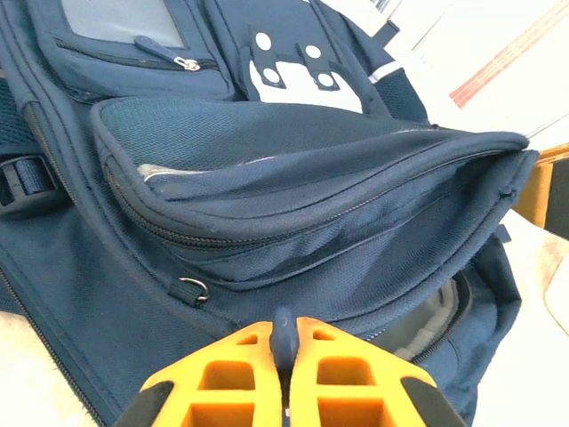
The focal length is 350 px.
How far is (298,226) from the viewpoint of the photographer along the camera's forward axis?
14.6cm

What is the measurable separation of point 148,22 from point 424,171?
229 mm

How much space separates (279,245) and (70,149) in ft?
0.387

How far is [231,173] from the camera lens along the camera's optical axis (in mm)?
159

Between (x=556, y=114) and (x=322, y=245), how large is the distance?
0.527 meters

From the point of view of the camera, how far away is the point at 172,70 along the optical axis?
0.251 meters

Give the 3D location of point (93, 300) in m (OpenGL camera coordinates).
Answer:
(-0.096, -0.046, -0.177)

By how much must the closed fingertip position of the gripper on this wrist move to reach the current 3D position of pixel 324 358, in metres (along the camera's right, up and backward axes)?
(0.008, 0.004, 0.022)

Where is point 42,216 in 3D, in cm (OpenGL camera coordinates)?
(-13.1, -0.3, -18.9)

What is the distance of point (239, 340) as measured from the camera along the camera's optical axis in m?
0.080

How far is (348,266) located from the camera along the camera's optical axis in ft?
0.534

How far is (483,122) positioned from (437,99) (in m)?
0.121

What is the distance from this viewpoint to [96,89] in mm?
214

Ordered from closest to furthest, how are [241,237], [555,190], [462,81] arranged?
1. [241,237]
2. [555,190]
3. [462,81]

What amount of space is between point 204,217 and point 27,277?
0.104 m

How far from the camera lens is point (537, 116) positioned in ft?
1.675

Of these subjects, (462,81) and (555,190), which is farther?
(462,81)

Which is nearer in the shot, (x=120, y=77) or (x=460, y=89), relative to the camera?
(x=120, y=77)

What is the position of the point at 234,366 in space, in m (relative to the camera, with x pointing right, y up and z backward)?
(-0.010, -0.032, -0.072)

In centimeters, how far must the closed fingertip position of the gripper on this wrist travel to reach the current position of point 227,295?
6.4

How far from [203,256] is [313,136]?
0.407ft

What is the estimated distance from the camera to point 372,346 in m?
0.075

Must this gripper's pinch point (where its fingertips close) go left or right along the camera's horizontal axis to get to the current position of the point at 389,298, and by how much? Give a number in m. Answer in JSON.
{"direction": "right", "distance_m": 0.046}

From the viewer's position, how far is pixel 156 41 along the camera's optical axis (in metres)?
0.256

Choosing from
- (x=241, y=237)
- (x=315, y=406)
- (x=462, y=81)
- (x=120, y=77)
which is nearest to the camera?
(x=315, y=406)

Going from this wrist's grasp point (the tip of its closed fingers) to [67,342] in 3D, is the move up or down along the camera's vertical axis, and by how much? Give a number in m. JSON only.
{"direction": "down", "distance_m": 0.029}

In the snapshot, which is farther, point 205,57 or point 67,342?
point 205,57
